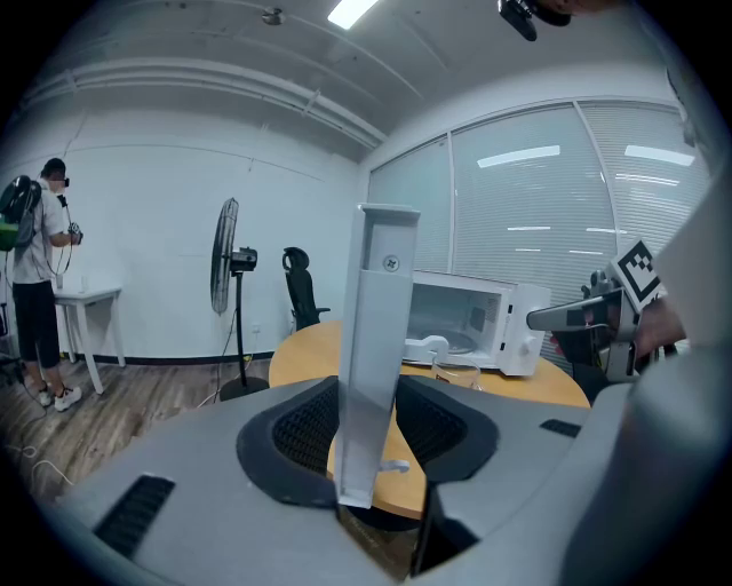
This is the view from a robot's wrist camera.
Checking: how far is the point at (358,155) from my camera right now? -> ~2172 millimetres
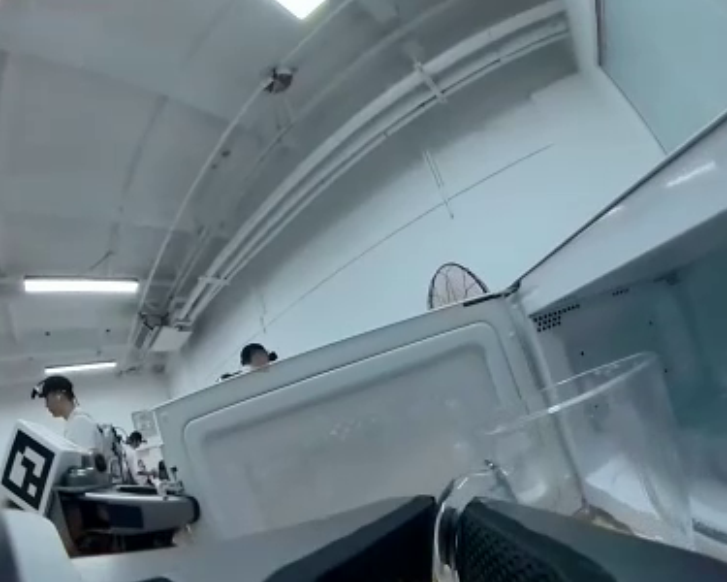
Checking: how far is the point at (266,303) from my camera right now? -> ~3484 millimetres
